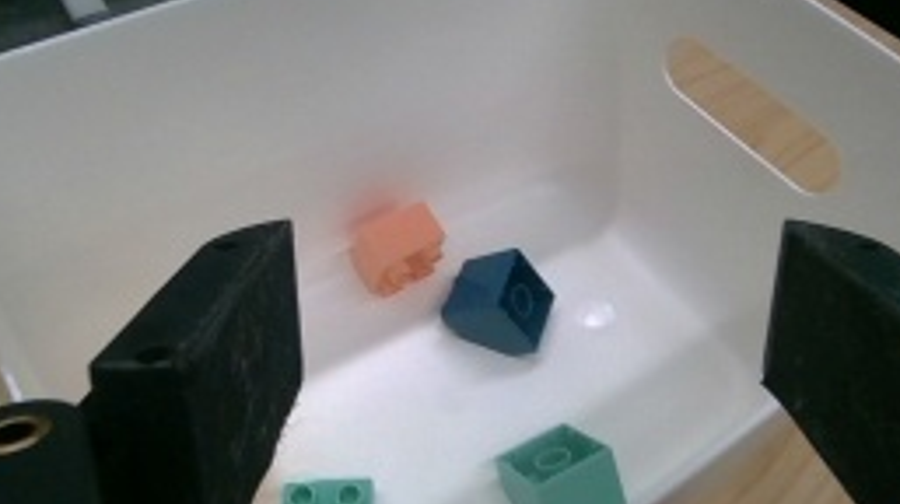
If the robot clears objects from left to right in the image, which does it pick first, the orange brick seen at (397, 246) or the small teal brick seen at (562, 481)?
=> the orange brick
If the small teal brick seen at (562, 481) and the orange brick seen at (397, 246) traded places, would the orange brick seen at (397, 246) then be on the left or right of the small teal brick seen at (562, 481) in the photo?
=> right
